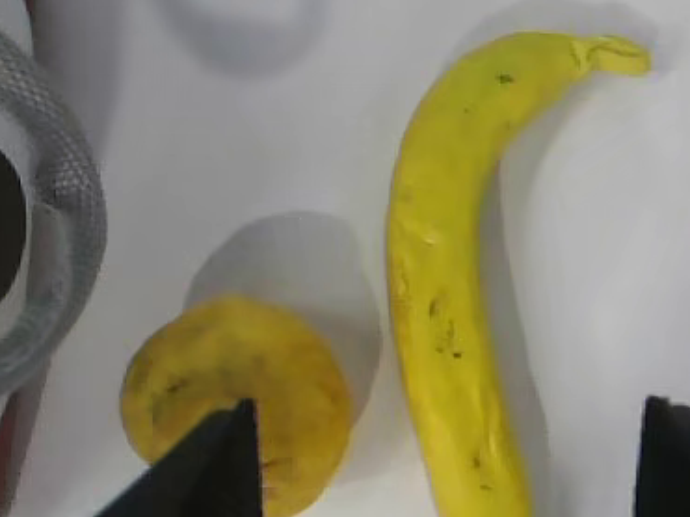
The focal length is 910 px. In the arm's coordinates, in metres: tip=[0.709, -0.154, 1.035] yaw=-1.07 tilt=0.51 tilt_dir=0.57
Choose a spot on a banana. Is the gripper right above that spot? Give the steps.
Banana: pixel (484, 99)
Where the gripper would land: (455, 396)
Offset right in the image ≈ 0.010 m
Offset up in the image ≈ 0.097 m
Image right, in the arm's axes = (cos(yaw), sin(yaw)) = (cos(-1.07), sin(-1.07)) = (0.480, -0.877)
Image up, in the arm's axes = (-sin(yaw), cos(yaw)) = (0.877, 0.480)
Move = offset right × image right + offset up × image up = 0.010 × (0.480, -0.877) + 0.097 × (0.877, 0.480) = (0.090, 0.038) m
Target = tip + move = (0.709, -0.154) + (0.090, 0.038) = (0.799, -0.116) m
Distance to move = √(0.090² + 0.038²) = 0.098 m
Lined up (within 0.02 m)? 0.098 ≥ 0.02, so no
